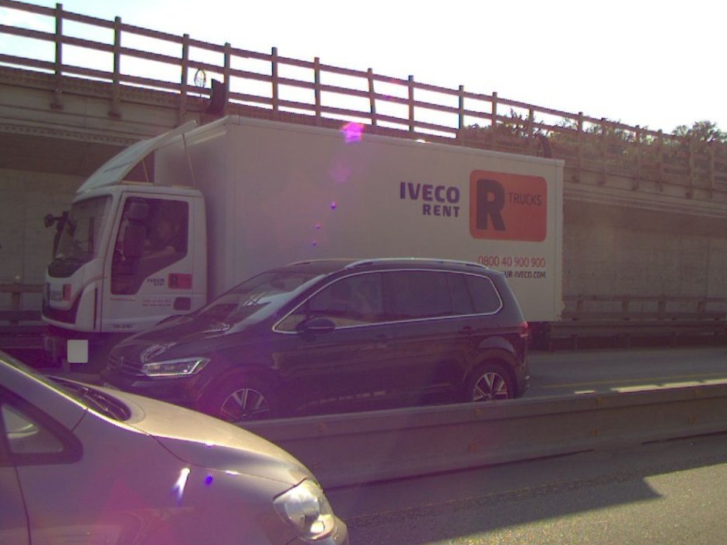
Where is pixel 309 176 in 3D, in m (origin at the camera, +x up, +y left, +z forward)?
(1.21, 0.72, 9.88)

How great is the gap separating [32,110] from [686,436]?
11825mm

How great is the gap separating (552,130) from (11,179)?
14449 mm

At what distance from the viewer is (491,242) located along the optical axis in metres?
11.9

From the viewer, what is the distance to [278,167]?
9635mm

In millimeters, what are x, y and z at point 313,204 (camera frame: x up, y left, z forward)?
(863, 673, 9949)

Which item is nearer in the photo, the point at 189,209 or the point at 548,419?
the point at 548,419

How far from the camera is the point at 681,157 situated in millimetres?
25424

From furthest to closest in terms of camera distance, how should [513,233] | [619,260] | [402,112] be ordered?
[619,260], [402,112], [513,233]

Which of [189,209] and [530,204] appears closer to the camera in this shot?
[189,209]

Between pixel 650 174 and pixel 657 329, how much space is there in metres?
4.63

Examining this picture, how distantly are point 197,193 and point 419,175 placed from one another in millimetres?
3376

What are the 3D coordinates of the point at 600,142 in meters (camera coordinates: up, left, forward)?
(3.64, -6.84, 22.98)

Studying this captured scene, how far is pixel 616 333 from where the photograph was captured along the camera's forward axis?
2102 centimetres

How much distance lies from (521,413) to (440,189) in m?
5.18

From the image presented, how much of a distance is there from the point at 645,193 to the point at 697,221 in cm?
391

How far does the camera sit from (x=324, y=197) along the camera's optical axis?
1004cm

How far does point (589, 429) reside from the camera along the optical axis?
280 inches

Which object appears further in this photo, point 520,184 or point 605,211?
point 605,211

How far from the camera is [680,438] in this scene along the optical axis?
7514mm

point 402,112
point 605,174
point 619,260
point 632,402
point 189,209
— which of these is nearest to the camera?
point 632,402

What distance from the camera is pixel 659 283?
26.8 m

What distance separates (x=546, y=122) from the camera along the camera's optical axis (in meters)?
21.7
